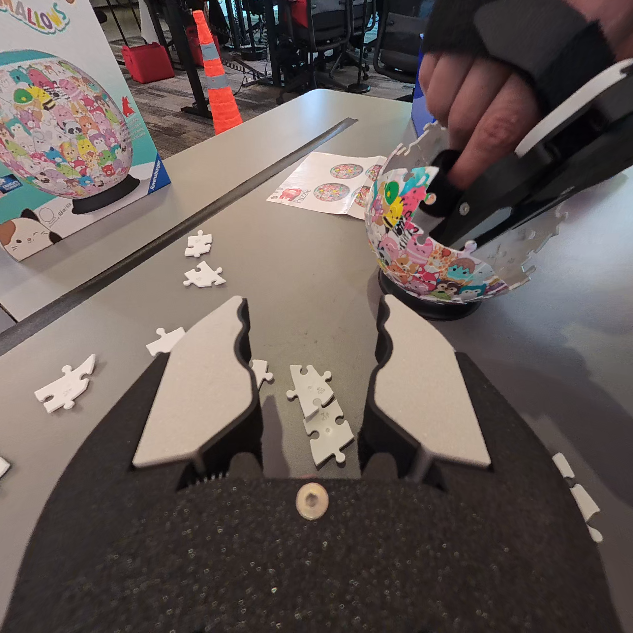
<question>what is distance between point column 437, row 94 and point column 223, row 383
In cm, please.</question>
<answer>17.4 centimeters</answer>
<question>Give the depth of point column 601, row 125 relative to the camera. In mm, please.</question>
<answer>96 millimeters</answer>
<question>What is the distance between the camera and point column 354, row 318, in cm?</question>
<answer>22.0 centimeters</answer>
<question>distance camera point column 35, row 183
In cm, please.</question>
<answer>25.7 centimeters</answer>
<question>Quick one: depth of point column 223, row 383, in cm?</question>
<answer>7.8 centimeters</answer>
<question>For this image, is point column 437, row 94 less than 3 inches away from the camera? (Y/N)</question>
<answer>N</answer>
